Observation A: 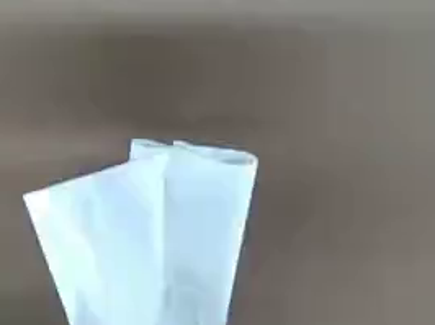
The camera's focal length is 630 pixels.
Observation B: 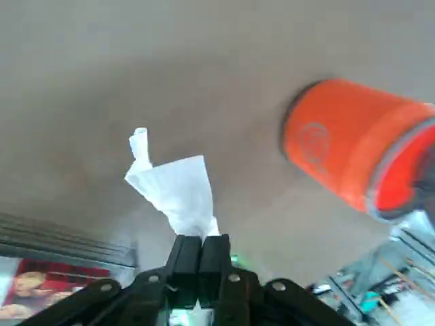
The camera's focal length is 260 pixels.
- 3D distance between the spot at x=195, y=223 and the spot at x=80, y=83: 12 inches
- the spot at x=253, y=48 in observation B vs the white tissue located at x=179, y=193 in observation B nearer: the white tissue located at x=179, y=193 in observation B
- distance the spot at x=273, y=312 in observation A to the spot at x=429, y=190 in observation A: 3 inches
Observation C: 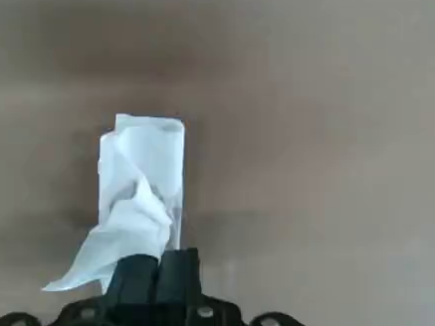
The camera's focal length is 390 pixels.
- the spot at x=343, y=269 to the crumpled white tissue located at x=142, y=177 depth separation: 2 inches
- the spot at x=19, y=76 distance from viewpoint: 5 inches
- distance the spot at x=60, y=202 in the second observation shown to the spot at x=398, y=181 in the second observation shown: 20 inches
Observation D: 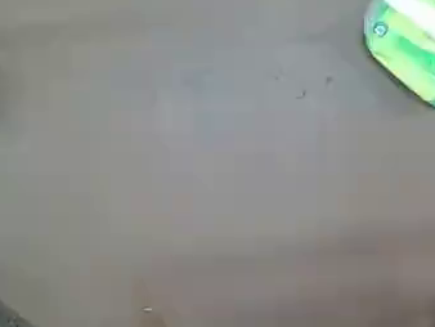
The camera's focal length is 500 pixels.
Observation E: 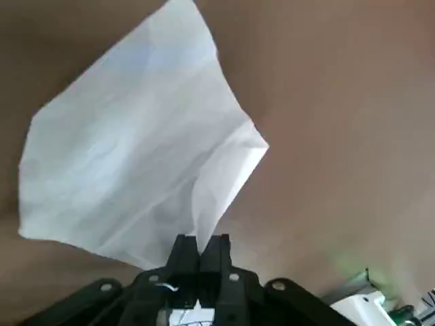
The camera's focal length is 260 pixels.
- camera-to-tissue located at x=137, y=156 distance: 6 inches
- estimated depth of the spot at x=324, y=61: 6 inches
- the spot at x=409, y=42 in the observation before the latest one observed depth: 21 inches
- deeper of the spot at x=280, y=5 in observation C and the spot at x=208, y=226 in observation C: the spot at x=208, y=226 in observation C
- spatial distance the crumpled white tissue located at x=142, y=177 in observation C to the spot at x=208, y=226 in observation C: 2 inches
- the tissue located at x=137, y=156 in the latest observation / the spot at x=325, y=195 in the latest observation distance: 6 inches
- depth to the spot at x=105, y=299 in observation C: 4 inches
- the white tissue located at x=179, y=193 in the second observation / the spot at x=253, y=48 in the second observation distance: 13 inches
